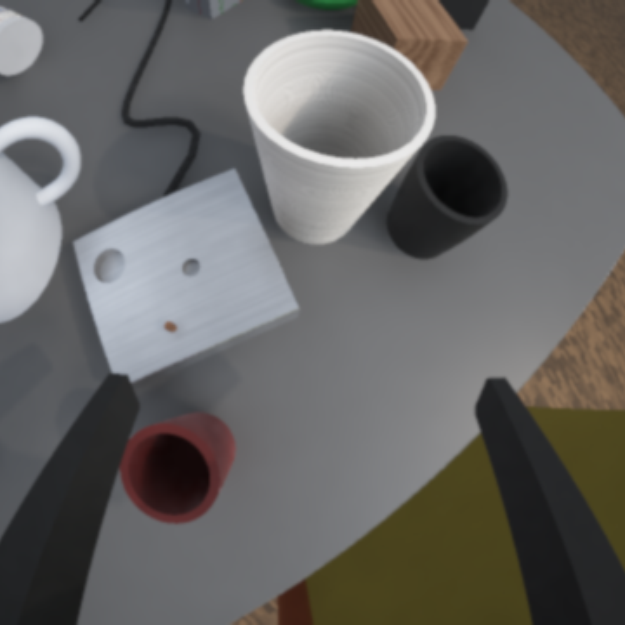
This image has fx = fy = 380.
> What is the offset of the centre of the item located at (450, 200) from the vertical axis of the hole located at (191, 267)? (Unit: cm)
12.5 centimetres
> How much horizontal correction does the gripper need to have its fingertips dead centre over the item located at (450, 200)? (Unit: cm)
11.5 centimetres
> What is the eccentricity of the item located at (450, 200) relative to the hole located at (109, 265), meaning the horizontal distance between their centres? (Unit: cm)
16.6 centimetres
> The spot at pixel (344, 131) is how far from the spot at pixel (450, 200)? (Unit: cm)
7.2 centimetres
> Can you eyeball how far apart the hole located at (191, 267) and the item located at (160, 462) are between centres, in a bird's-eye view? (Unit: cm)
8.5 centimetres
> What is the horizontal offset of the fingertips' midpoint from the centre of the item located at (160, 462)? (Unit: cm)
5.6 centimetres
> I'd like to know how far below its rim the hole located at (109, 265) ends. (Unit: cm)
0.8 centimetres
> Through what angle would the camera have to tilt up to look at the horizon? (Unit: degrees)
79 deg
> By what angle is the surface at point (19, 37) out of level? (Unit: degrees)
90 deg
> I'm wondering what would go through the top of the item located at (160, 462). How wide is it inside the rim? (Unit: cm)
3.1 centimetres
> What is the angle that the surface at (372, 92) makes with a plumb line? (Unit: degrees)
6 deg
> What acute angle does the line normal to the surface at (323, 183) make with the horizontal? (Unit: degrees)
6 deg
